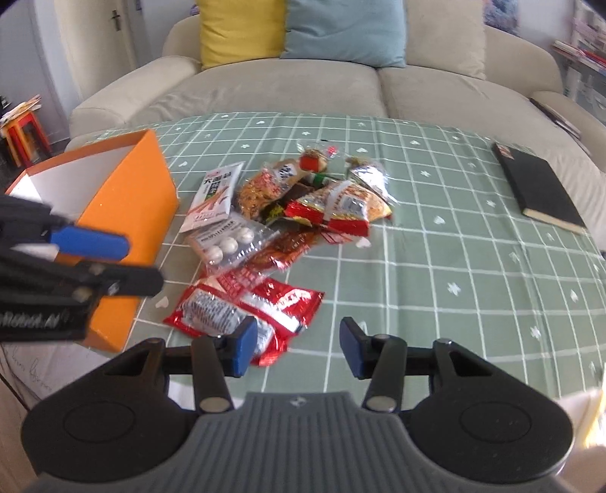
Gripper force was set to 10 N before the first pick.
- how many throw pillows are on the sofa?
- There are three pillows on the sofa.
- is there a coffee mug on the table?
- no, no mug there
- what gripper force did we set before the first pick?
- 10 N
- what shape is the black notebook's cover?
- rectangular
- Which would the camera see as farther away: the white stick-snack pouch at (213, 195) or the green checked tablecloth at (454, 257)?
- The white stick-snack pouch lies farther out.
